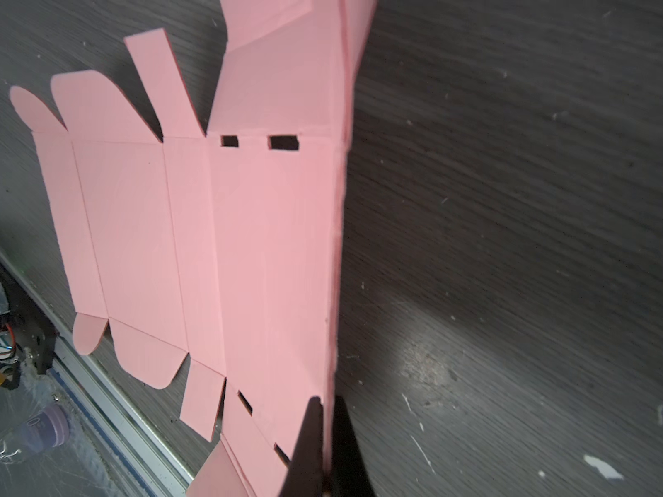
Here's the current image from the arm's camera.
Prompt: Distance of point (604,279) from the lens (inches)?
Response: ~4.3 in

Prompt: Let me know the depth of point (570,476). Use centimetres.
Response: ~12.1 cm

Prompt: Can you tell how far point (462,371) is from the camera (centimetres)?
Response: ~13.3 cm

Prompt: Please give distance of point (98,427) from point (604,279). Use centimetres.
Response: ~41.4 cm

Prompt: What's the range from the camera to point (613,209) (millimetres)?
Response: ~104 mm

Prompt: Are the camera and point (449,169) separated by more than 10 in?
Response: No

